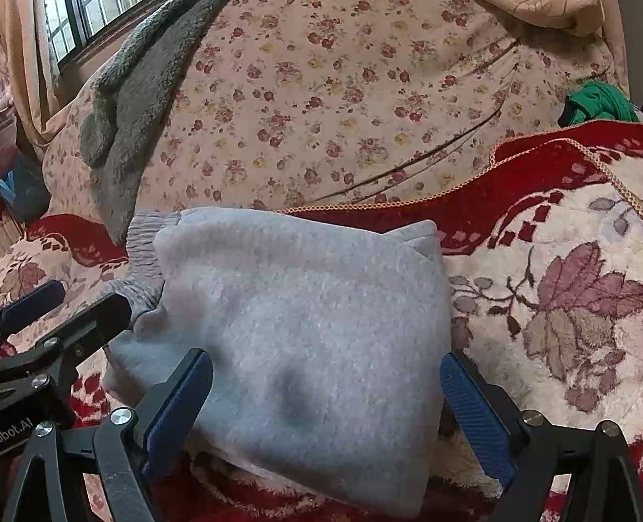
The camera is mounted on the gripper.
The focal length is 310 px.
In this picture, how far from the camera is the spot at (x=493, y=86)? Answer: 42.9 cm
the camera and the spot at (x=87, y=267) less than 100 cm apart? Answer: yes
Next: the spot at (x=410, y=423) or the spot at (x=332, y=503), which is closer to the camera? Answer: the spot at (x=410, y=423)
What depth would a depth sensor at the camera report for the spot at (x=379, y=239)? Answer: 23.5 cm
